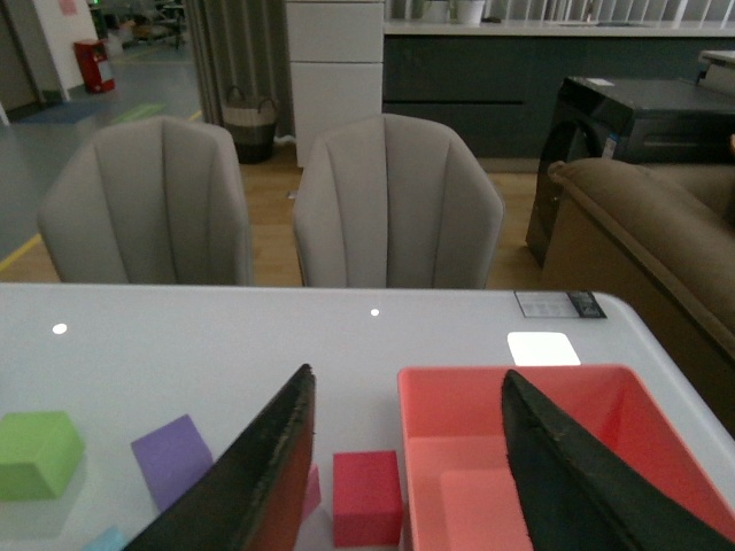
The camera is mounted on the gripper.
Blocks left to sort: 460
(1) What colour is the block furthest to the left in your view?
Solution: Green
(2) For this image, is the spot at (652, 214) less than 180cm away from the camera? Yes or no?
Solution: yes
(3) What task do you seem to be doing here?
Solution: Probably putting blocks into a bin
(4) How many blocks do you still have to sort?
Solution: 460 blocks
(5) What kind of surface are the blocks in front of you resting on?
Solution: A white tabletop
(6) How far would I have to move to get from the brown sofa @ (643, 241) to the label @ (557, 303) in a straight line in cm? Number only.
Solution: 56.9
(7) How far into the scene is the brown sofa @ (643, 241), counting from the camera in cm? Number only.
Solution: 115.1
